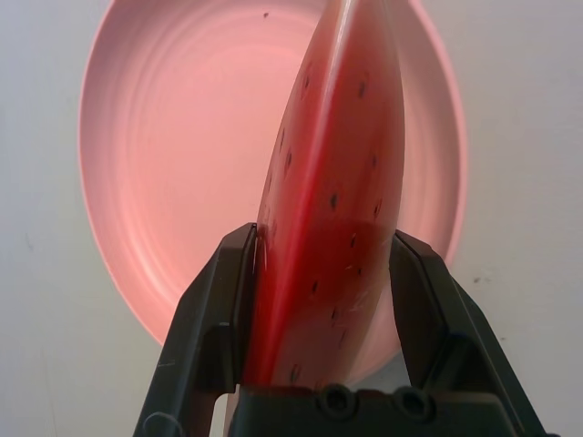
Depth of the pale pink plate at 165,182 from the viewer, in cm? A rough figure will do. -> About 21 cm.
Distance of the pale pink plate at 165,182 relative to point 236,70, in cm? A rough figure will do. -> About 8 cm.
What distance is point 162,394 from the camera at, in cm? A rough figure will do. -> About 7 cm.
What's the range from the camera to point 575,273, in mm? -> About 118 mm.
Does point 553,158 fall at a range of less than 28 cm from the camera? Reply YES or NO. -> YES.
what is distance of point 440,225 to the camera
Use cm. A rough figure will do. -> About 14 cm.
